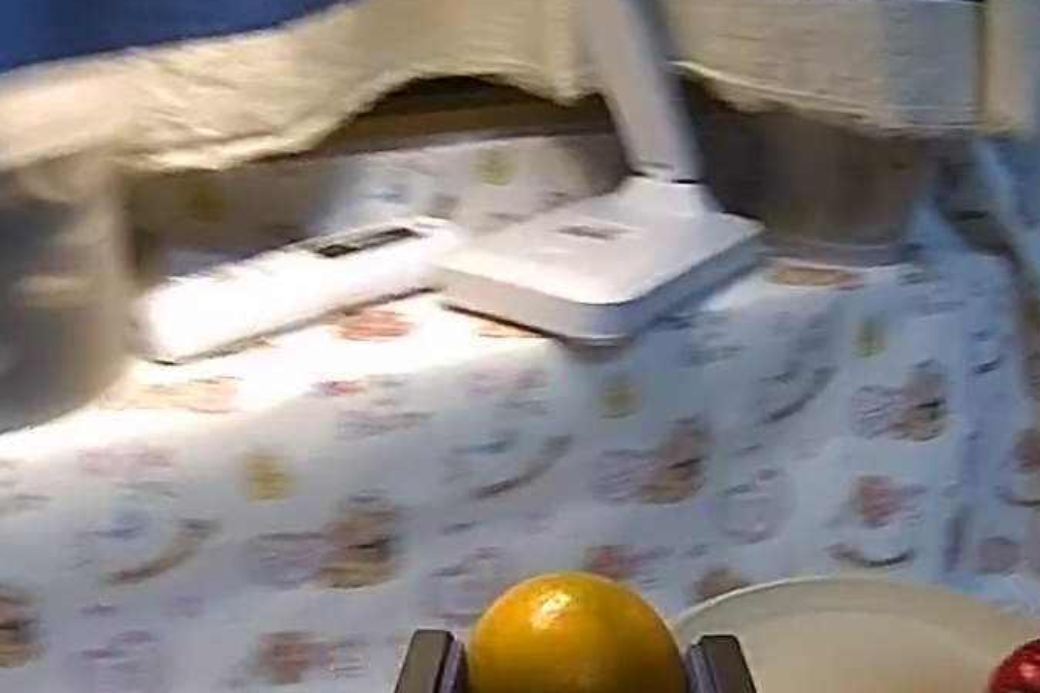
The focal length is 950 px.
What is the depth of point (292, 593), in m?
0.320
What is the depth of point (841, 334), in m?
0.402
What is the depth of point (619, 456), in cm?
36.5
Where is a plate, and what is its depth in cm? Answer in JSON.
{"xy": [872, 669], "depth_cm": 36.6}
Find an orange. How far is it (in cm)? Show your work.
Position in the image: (571, 669)
Opposite edges: (468, 682), (684, 682)
Span in the image = 684 − 468 = 216 px
Physical span ≈ 2.7 cm
Distance = focal length × physical span / span in the image = 950 × 2.7 / 216 = 11.9 cm
